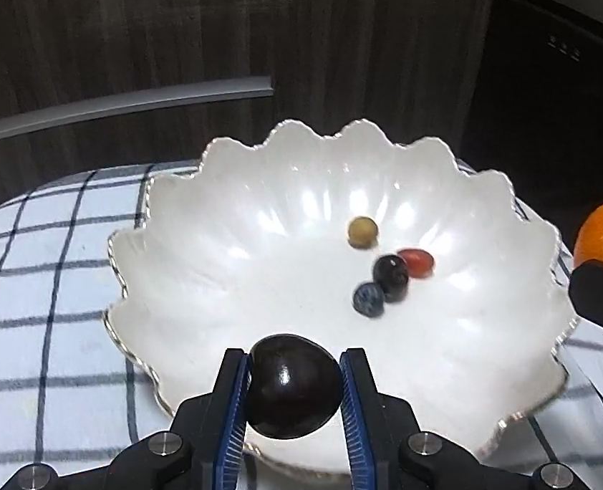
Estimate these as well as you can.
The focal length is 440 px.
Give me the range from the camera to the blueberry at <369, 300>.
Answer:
28.3 centimetres
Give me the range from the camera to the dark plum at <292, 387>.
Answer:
10.3 centimetres
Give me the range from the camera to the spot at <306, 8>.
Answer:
65.2 centimetres
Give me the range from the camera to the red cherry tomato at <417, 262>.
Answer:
30.8 centimetres
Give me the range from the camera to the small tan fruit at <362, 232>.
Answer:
32.7 centimetres
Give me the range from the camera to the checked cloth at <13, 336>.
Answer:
26.1 centimetres
